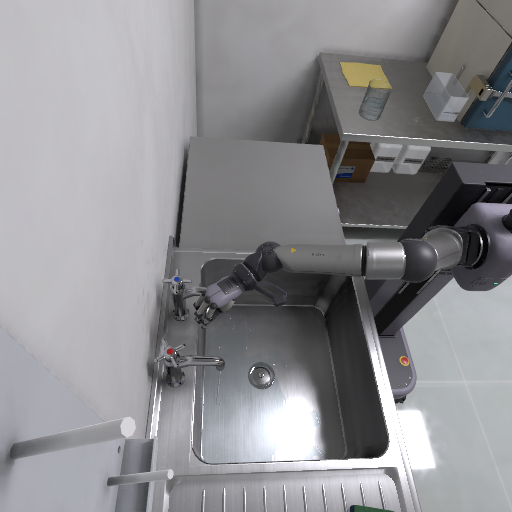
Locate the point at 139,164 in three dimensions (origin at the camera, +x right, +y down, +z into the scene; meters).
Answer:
(-0.208, -0.164, 0.651)

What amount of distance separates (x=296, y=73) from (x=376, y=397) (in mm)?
1889

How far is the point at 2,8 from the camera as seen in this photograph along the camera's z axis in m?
0.229

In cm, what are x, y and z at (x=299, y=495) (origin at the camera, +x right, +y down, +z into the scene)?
(9.7, 53.6, 81.6)

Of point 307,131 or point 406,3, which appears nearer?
point 406,3

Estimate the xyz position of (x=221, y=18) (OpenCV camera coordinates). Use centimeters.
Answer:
(-18.1, -124.4, 190.7)

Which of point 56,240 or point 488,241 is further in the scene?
point 488,241

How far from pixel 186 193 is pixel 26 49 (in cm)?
111.4

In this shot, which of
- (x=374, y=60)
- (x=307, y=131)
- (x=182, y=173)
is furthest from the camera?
(x=307, y=131)

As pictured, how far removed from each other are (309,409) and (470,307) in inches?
61.57

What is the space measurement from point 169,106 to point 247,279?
0.591 meters

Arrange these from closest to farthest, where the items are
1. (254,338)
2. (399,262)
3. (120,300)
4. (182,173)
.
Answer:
(120,300), (399,262), (254,338), (182,173)

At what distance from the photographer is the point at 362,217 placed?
2266 mm

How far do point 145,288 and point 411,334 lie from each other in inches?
70.38

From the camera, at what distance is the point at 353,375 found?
3.674ft

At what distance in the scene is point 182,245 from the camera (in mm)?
1226

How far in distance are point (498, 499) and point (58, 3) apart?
2.270 m

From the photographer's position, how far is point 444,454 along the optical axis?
1.737 m

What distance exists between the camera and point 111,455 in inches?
18.68

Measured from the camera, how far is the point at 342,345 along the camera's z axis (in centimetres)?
121.6

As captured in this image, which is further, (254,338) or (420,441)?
(420,441)

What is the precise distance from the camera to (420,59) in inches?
83.77

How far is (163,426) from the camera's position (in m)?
0.859
